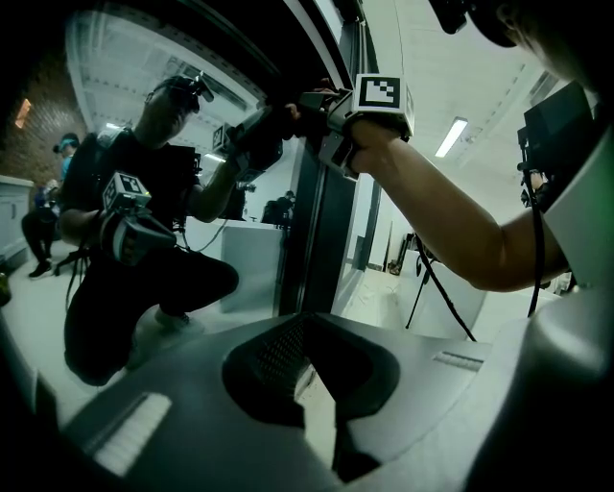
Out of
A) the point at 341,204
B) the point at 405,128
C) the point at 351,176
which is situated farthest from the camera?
the point at 341,204

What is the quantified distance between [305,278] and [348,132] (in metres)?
0.378

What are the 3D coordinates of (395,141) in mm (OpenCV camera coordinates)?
(114, -132, 147)

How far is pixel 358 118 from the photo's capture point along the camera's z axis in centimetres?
14.9

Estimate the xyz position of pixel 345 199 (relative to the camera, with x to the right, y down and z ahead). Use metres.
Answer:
(0.105, -0.122, 0.381)

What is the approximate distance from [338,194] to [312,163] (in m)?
0.135

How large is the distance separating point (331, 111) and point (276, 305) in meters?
0.533

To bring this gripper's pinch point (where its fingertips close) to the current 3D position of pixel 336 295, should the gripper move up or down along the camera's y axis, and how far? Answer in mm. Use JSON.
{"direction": "down", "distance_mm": 101}

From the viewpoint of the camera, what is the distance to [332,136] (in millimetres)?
186

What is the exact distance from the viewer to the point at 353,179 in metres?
0.223

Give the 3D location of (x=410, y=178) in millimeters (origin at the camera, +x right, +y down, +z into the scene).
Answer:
(125, -80, 146)

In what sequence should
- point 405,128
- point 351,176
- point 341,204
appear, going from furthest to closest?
point 341,204, point 351,176, point 405,128

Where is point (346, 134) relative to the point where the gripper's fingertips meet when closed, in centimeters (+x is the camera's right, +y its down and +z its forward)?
(4.6, -20.5, 5.9)

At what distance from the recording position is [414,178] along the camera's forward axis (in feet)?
0.466

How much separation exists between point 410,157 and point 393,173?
0.029 m

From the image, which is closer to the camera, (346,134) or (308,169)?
(346,134)

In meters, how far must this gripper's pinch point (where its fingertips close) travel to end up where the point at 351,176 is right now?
0.205

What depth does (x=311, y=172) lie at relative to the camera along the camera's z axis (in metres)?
0.420

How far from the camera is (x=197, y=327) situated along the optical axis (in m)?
0.591

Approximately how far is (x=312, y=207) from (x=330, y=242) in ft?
0.386

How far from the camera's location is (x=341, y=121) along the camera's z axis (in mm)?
154

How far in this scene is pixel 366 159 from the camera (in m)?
0.180

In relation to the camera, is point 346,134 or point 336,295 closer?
point 346,134

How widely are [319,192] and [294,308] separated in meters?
0.377

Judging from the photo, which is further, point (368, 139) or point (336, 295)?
point (336, 295)

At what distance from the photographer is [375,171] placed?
180 mm
